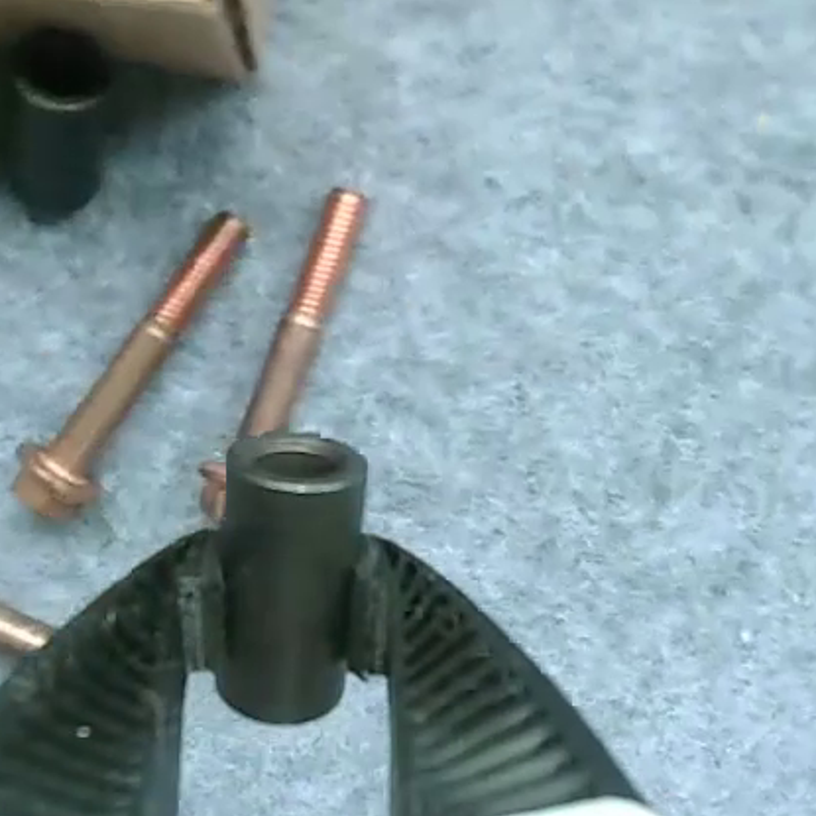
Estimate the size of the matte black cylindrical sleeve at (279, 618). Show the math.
Physical size ~ 3.8 cm
Edges: (265, 720), (305, 435)
Size in pixels = sqrt((305 - 265)**2 + (720 - 435)**2) = 288 px
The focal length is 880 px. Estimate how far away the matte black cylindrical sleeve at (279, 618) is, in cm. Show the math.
Depth = focal length * physical size / size in pixels = 880 * 3.8 / 288 = 11.6 cm
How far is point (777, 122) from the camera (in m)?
0.193
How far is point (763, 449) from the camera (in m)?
0.203
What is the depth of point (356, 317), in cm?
19.6
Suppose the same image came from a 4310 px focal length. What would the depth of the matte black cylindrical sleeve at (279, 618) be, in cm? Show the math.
Depth = focal length * physical size / size in pixels = 4310 * 3.8 / 288 = 56.9 cm
